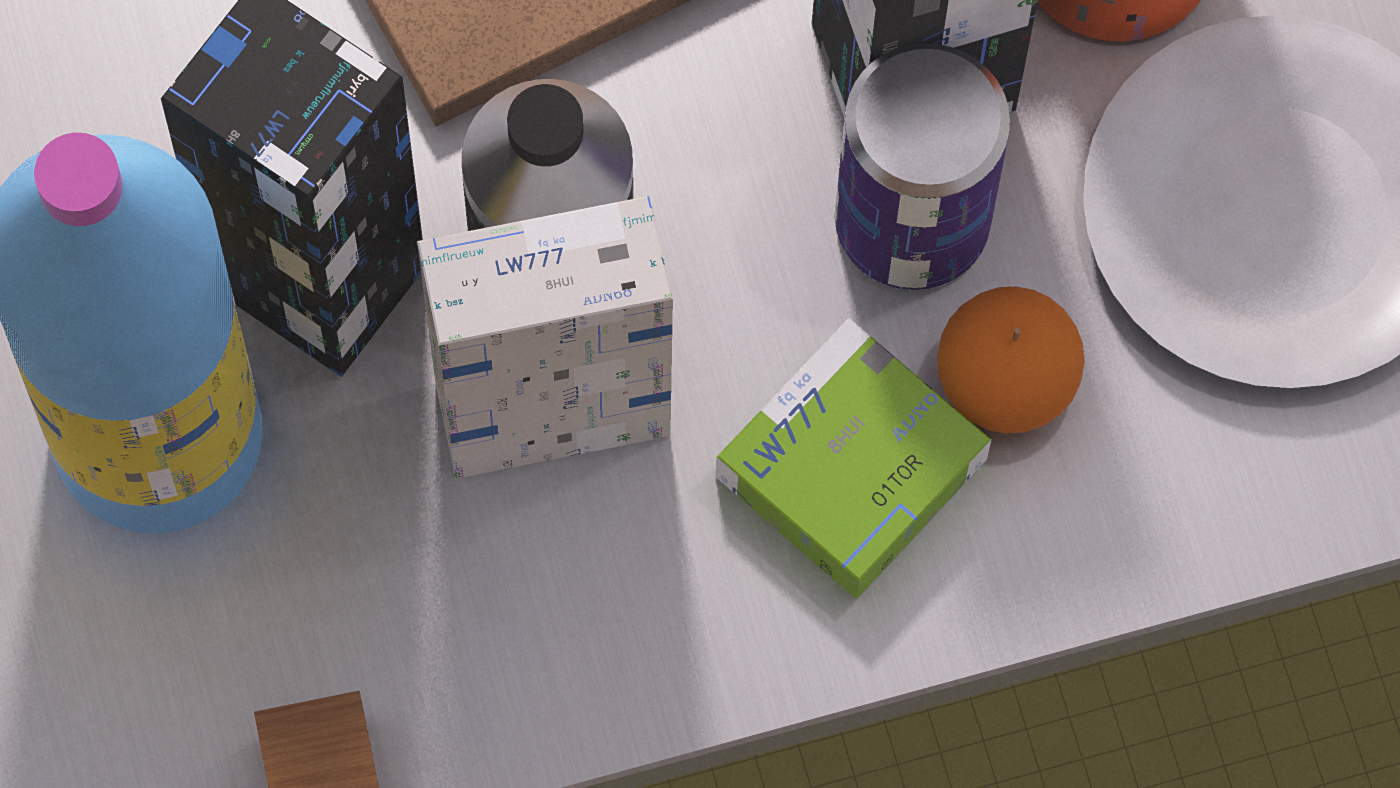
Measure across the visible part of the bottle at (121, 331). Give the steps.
True size: about 8.5 cm
Opposite edges: (15, 358), (234, 304)
Apparent size = sqrt((234 - 15)^2 + (358 - 304)^2) = 226 px
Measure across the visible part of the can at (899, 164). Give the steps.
True size: about 6.5 cm
Opposite edges: (840, 158), (1000, 175)
Apparent size = sqrt((1000 - 840)^2 + (175 - 158)^2) = 161 px
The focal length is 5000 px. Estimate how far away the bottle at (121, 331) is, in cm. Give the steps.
Depth = focal length * true size / apparent size = 5000 * 8.5 / 226 = 188.1 cm
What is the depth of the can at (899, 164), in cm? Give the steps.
Depth = focal length * true size / apparent size = 5000 * 6.5 / 161 = 201.9 cm
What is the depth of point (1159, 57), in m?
2.117
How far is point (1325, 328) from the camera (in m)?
2.090
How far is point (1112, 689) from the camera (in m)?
2.934
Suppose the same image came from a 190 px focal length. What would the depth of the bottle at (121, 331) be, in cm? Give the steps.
Depth = focal length * true size / apparent size = 190 * 8.5 / 226 = 7.1 cm
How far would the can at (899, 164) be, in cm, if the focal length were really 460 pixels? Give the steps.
Depth = focal length * true size / apparent size = 460 * 6.5 / 161 = 18.6 cm
